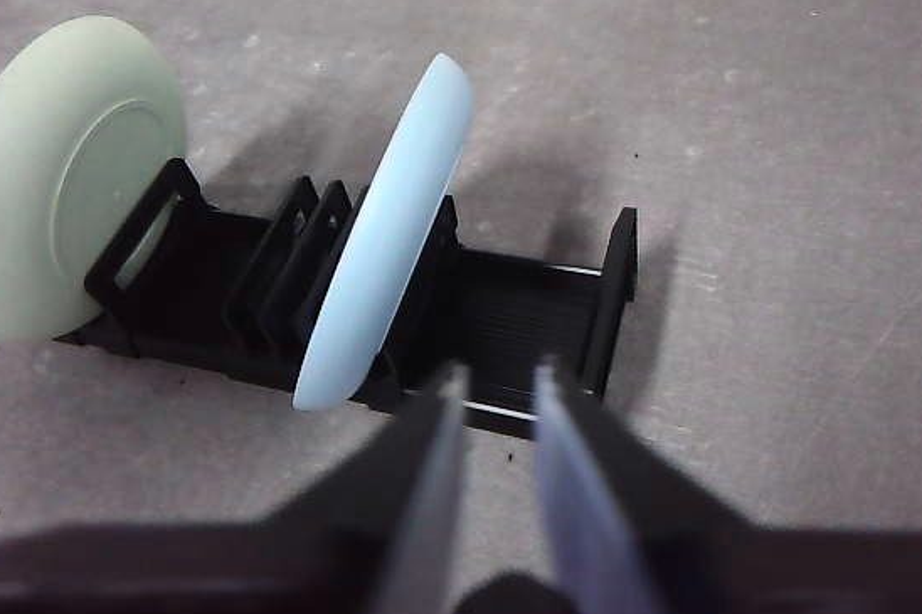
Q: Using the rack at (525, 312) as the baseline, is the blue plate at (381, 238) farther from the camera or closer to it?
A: Closer.
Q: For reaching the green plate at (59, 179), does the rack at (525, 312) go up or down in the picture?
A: Up.
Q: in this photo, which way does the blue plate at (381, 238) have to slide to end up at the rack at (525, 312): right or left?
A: Right.
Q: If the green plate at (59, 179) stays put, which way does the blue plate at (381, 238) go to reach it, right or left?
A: Left.
